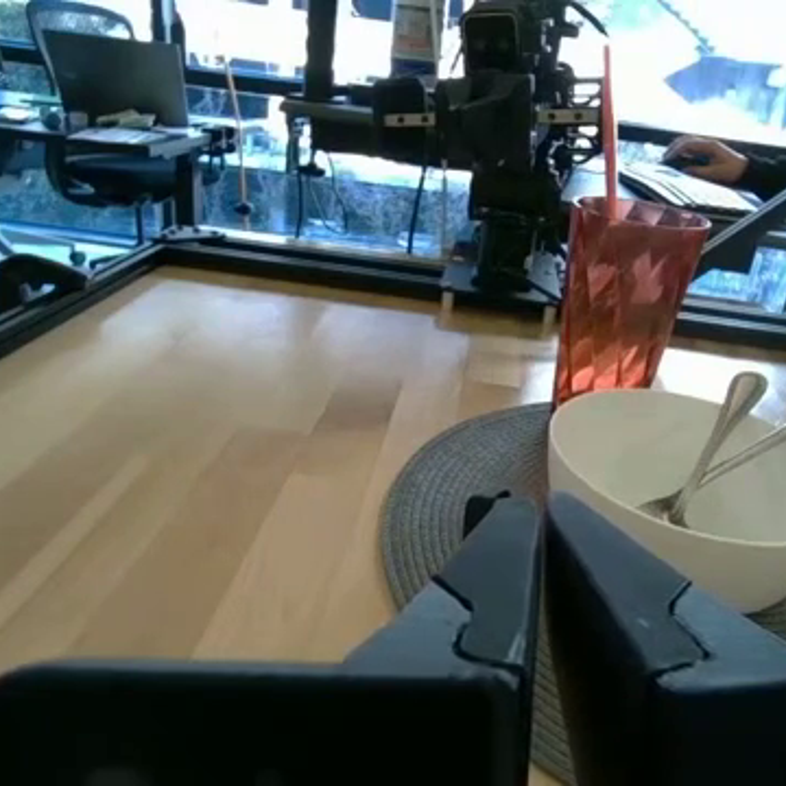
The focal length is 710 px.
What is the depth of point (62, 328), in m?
0.571
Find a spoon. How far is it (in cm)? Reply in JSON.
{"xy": [673, 501], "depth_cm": 42.0}
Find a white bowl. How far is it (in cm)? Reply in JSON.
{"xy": [769, 514], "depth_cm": 39.5}
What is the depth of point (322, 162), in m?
1.109
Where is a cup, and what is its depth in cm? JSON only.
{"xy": [634, 252], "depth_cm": 45.9}
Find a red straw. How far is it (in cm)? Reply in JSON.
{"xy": [610, 193], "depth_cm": 50.0}
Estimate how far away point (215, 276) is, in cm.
73.1
